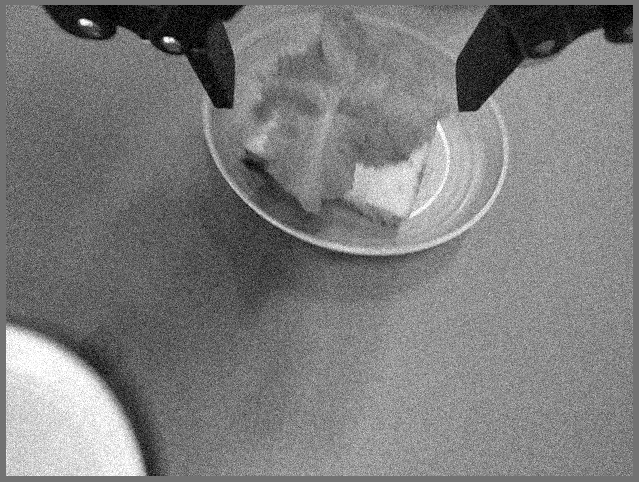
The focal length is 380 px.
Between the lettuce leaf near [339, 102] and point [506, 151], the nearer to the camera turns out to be the lettuce leaf near [339, 102].
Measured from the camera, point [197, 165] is 0.241 m away.
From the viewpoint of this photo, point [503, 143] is 0.253 m away.
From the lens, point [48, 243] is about 0.207 m away.
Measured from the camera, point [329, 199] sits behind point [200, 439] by 0.031 m.
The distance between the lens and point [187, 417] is 0.180 m.
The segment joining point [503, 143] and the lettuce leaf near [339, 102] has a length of 0.132 m.
